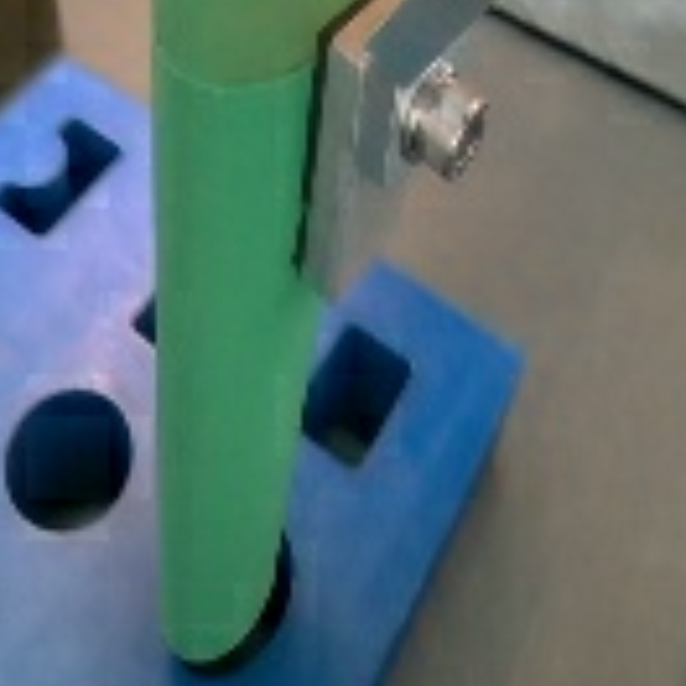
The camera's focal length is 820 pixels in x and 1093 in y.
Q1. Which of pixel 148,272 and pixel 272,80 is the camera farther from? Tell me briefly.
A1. It's pixel 148,272.

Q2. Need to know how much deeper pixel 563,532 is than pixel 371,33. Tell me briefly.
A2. by 219 millimetres

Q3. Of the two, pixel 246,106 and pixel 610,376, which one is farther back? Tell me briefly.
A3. Pixel 610,376 sits farther back.

